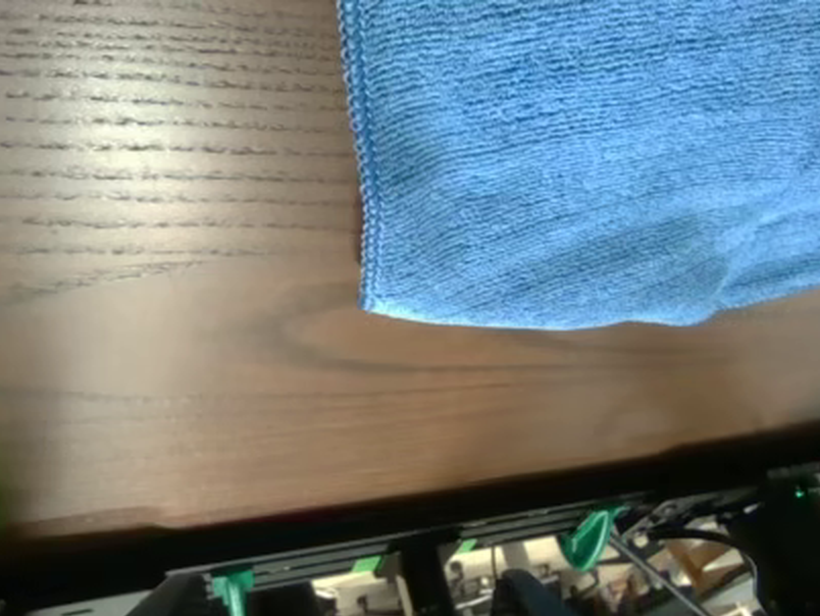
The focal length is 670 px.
(1) Is the fingertip distance to the blue cloth at (661, 162) shorter than 3in?
Solution: No.
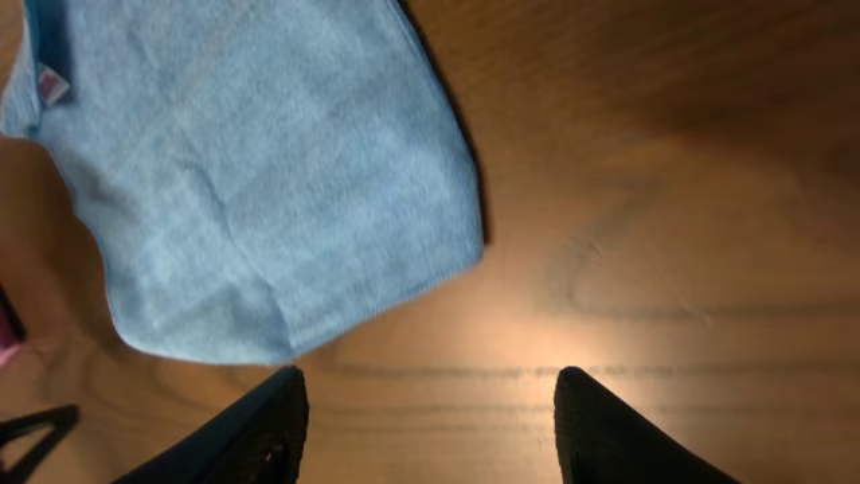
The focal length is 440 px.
(2) Is the fingertip distance to the blue cloth at (249, 135) shorter than 3.2in?
Solution: No.
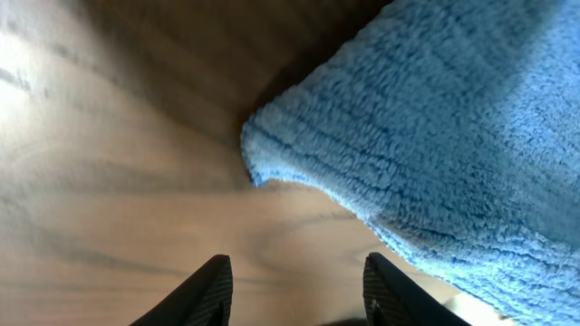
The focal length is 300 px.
(3) Is the fingertip distance to the blue cloth at (426, 127) shorter than 1.5in?
Solution: No.
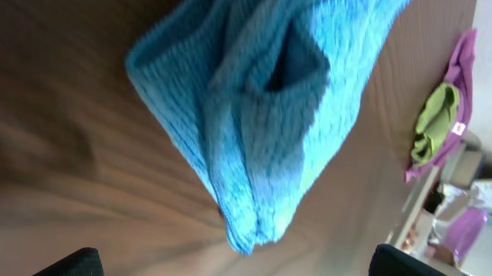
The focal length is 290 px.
(4) Is the fingertip distance to the blue cloth at (249, 67) shorter than 5.4in?
Solution: Yes.
